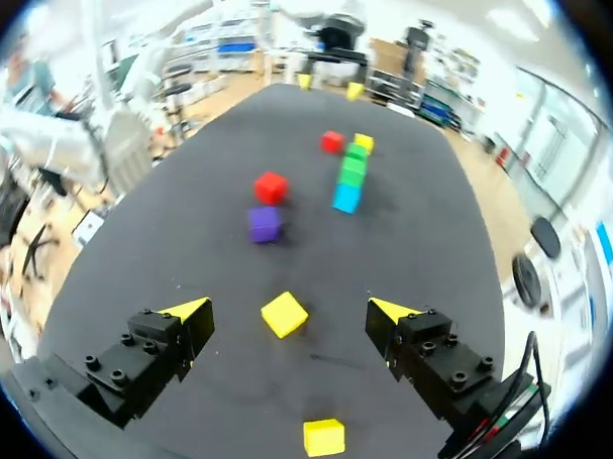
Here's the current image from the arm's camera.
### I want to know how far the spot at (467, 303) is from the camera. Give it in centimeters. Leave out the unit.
23.3

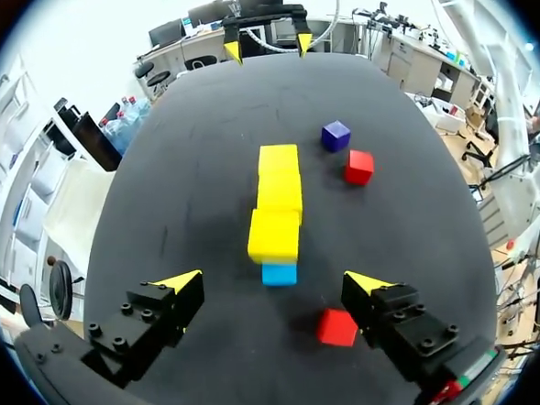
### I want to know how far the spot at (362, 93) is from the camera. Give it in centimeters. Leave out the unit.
34.8

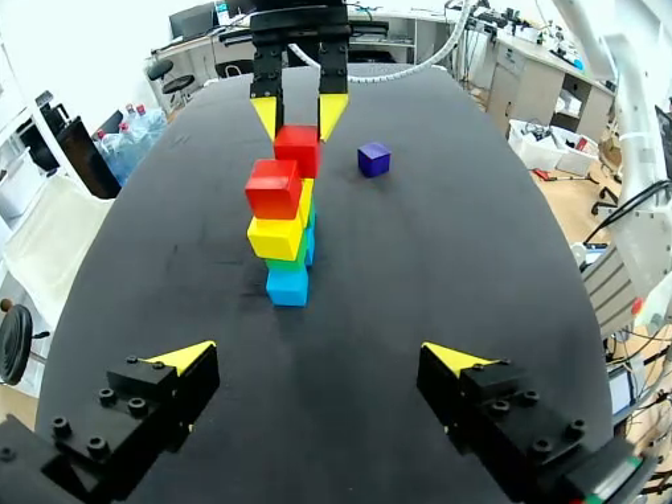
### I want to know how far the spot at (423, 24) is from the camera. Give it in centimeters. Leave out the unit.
196.3

